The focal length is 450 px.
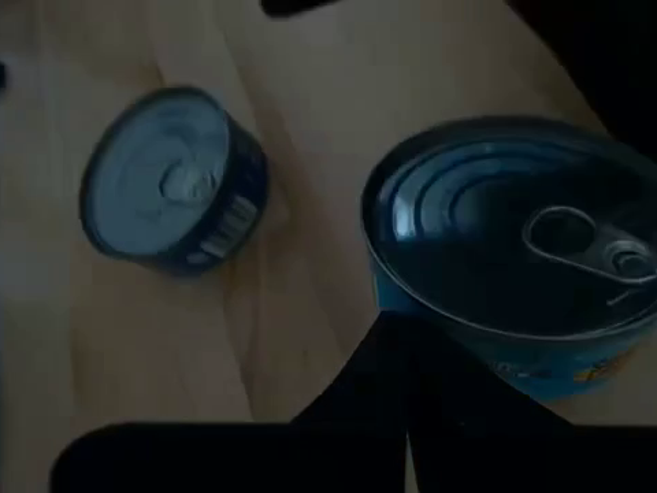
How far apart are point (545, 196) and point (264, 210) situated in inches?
5.25

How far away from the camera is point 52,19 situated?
35.6cm

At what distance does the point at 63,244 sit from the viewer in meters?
0.266

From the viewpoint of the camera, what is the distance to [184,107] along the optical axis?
20.9 centimetres

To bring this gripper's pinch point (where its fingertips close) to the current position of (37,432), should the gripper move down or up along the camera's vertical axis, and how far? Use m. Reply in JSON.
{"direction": "down", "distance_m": 0.074}

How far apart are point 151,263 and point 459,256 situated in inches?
5.57

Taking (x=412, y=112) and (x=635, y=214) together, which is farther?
(x=412, y=112)

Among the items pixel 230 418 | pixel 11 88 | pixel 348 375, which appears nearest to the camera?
pixel 348 375

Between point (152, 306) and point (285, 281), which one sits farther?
point (152, 306)

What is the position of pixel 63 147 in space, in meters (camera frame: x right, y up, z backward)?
(-0.170, 0.064, -0.296)

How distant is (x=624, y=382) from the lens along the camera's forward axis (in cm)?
13.4

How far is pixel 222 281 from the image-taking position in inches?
8.31

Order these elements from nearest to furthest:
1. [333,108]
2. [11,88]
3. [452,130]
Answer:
[452,130] → [333,108] → [11,88]

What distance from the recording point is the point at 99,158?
0.221 meters

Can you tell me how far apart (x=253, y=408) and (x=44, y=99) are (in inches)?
10.94

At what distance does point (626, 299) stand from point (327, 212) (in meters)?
0.126

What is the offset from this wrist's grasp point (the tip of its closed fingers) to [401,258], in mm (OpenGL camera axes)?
(1, 16, -4)

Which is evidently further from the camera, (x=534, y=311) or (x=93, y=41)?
(x=93, y=41)

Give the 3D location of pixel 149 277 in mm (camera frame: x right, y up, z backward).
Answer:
(-90, -16, -230)

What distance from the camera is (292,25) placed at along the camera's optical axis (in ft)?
0.803

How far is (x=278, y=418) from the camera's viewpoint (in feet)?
0.588

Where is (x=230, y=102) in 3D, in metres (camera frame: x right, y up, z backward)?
(-0.053, 0.079, -0.246)

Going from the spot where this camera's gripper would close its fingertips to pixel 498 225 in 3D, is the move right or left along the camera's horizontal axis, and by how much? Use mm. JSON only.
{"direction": "right", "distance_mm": 26}

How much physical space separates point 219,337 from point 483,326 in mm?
136

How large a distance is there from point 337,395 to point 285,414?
0.125 metres

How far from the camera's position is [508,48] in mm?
186

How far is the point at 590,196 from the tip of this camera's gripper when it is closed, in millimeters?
58
